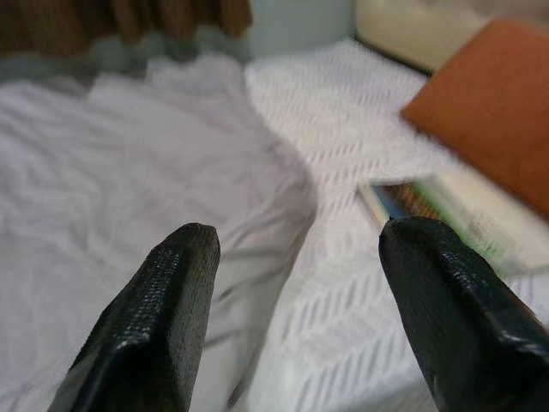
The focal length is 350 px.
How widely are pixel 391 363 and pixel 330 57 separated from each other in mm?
888

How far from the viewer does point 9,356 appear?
0.347m

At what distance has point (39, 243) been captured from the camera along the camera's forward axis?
0.472 m

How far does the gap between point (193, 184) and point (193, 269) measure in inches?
19.51

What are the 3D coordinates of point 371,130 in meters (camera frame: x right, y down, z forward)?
(0.192, -0.150, 0.700)

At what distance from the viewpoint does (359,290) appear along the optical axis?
411 mm

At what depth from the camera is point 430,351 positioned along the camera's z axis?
7.5 cm

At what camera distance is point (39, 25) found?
0.777 m

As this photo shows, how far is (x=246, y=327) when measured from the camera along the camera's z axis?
336 millimetres

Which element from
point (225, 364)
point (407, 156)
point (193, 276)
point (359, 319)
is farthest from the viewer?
point (407, 156)

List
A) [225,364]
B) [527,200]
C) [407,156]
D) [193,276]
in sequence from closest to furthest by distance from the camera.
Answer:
[193,276], [225,364], [527,200], [407,156]

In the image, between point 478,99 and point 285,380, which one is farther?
point 478,99

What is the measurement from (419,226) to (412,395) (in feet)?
1.203

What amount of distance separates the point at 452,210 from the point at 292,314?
0.291m

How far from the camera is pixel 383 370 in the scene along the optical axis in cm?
35.2

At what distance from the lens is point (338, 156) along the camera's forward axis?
634 millimetres

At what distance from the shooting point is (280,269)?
1.330 ft

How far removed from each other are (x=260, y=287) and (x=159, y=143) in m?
0.415

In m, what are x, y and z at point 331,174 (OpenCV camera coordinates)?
(0.093, -0.050, 0.593)

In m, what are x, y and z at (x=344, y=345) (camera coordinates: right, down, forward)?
(0.071, 0.150, 0.365)

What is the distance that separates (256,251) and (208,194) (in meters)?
0.181

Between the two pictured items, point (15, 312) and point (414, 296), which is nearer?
point (414, 296)
